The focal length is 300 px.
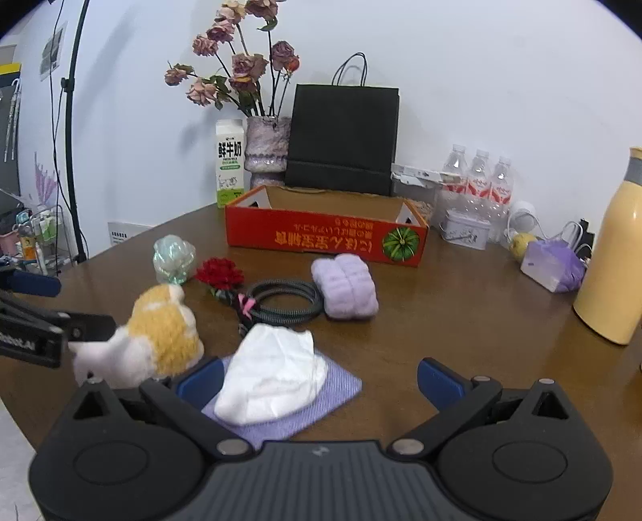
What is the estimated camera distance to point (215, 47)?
52.5 centimetres

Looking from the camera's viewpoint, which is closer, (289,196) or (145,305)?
(145,305)

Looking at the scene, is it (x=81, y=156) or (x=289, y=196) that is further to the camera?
(x=81, y=156)

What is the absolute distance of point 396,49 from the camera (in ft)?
1.824

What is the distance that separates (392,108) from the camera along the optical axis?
53.8 cm

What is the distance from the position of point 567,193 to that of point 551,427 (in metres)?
0.843

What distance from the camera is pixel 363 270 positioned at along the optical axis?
310 mm

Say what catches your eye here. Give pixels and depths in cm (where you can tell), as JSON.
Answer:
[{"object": "purple mat", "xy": [337, 391], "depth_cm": 22.4}, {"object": "cable coil", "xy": [287, 303]}, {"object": "red box", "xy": [325, 237], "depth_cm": 45.8}, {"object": "white cloth", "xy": [277, 377], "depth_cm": 21.8}]

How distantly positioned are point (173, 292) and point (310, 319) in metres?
0.143

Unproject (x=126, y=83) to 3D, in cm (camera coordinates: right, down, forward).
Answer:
(-78.6, -82.9, 78.8)

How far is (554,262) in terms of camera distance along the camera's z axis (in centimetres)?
42.5

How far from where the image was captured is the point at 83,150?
999 mm

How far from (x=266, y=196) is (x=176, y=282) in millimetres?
364

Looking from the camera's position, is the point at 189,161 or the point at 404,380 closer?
the point at 404,380

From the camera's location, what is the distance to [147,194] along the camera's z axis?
98.6 cm

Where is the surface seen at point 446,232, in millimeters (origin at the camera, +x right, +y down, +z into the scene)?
(273, -124, 605)

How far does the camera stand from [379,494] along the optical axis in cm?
4.2

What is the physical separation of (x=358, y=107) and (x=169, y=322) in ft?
1.945
